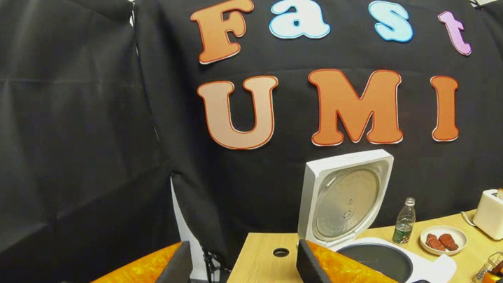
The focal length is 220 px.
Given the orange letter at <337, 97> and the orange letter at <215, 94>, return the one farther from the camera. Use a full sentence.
For the orange letter at <337, 97> versus the orange letter at <215, 94>, the deeper object is the orange letter at <215, 94>.
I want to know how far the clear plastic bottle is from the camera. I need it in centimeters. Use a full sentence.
The picture puts the clear plastic bottle at a depth of 52.2cm.
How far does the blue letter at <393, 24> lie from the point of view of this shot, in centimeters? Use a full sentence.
The distance from the camera to the blue letter at <393, 24> is 59.4cm.
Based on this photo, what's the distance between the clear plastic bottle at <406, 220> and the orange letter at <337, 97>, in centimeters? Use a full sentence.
In the real scene, the clear plastic bottle at <406, 220> and the orange letter at <337, 97> are separated by 52.9cm, point to point.
